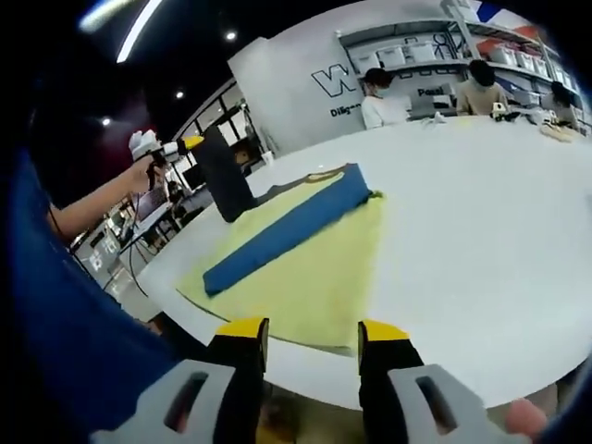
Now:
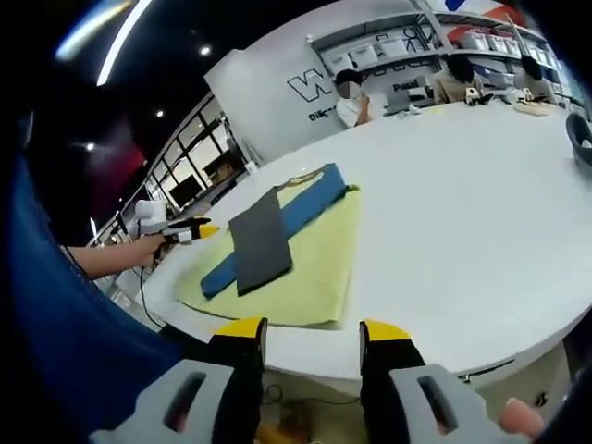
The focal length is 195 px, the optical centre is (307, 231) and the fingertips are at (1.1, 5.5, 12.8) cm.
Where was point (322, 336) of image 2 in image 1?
[333, 359]
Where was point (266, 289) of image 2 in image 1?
[275, 295]
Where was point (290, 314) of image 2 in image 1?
[300, 329]
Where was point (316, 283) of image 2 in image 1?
[330, 296]
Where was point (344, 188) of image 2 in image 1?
[367, 193]
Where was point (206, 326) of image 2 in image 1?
[208, 326]
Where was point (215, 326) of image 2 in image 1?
[216, 326]
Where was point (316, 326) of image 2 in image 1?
[328, 348]
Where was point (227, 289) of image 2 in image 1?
[231, 289]
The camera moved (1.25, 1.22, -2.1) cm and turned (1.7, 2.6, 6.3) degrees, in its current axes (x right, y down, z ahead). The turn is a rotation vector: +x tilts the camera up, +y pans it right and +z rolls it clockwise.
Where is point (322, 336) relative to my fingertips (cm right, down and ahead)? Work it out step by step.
In image 1: (333, 359)
Lens distortion: too large to triangulate
Estimated depth ≈ 14.8 cm
Right of the camera ≈ 1.2 cm
Down from the camera ≈ 8.9 cm
From the fingertips = (right, down, depth) - fingertips = (1.2, 8.9, 14.8) - (1.1, 5.5, 12.8) = (0.1, 3.4, 2.0) cm
Is that point where the fingertips would close? no
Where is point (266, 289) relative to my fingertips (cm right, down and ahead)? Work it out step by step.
In image 1: (275, 295)
Lens distortion: small
Corrected for the turn = (275, 295) rotated by (-1.7, -2.6, -6.3) degrees = (273, 306)
Disparity in y = 306 - 289 = 17 px
Pixels from centre = 306 - 231 = 75 px
Depth = (focal length · move down - pixels from centre · move ahead) / disparity = (195 · 1.22 - 75 · (-2.1)) / 17 = (237.9 - (-157.5)) / 17 = 395.4 / 17 = 23.3 cm
Right of the camera ≈ -5.1 cm
Down from the camera ≈ 7.3 cm
From the fingertips = (right, down, depth) - fingertips = (-5.1, 7.3, 23.3) - (1.1, 5.5, 12.8) = (-6.2, 1.8, 10.5) cm
Is that point where the fingertips would close? no
